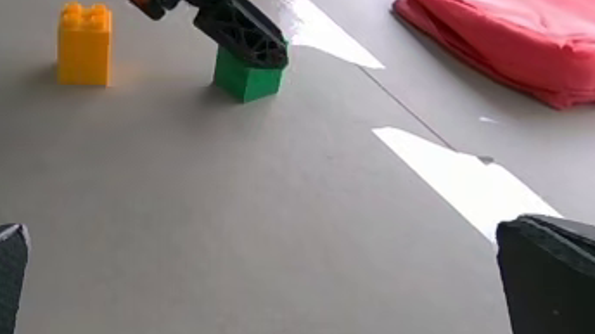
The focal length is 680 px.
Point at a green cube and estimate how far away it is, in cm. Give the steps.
Location: (244, 82)
Endpoints: (216, 70), (278, 91)
Size in the image = √((278 − 216)² + (91 − 70)²) = 65 px
Actual size ≈ 4.1 cm
Depth = focal length × actual size ÷ size in the image = 680 × 4.1 ÷ 65 = 42.9 cm
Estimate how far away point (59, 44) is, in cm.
40.2
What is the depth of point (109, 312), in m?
0.281
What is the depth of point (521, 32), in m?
0.473
